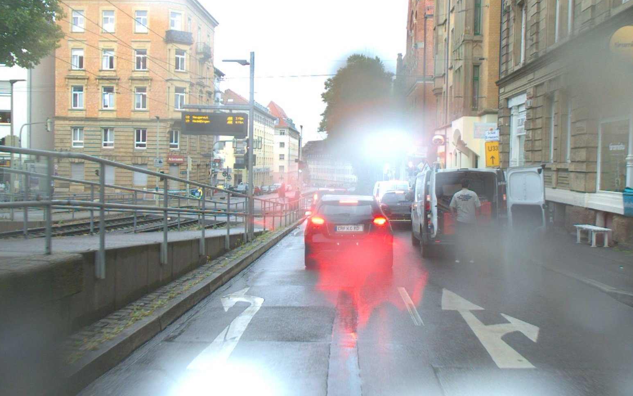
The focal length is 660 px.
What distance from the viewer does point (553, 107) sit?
2164 cm

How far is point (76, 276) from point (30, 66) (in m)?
26.0

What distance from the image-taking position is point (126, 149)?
64.7m

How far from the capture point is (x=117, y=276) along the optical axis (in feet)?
23.9

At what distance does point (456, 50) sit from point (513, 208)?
21.8 meters

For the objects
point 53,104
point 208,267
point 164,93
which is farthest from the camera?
point 53,104

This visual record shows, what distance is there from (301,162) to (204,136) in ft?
87.0

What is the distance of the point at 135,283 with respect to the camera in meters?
7.95

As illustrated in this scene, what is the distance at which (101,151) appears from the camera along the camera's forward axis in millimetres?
64882

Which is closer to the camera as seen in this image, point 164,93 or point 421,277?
point 421,277

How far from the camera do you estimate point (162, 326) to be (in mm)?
7169

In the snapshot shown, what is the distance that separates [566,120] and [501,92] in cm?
759

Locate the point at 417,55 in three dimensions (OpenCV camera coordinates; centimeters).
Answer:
(1058, -1412, 6862)

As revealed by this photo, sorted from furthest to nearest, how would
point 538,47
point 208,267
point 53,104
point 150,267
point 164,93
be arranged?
1. point 53,104
2. point 164,93
3. point 538,47
4. point 208,267
5. point 150,267

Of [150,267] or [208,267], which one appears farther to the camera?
[208,267]

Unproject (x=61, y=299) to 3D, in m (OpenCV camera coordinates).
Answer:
(-2.16, 0.81, 5.57)

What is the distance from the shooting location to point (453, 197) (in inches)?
646

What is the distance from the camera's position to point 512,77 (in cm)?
2531

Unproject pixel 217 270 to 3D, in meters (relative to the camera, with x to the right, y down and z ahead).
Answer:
(-1.73, 1.21, 11.53)

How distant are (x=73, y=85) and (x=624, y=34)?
197 ft

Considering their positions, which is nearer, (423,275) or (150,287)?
(150,287)

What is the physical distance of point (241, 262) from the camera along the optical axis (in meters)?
12.7

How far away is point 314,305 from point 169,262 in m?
2.08
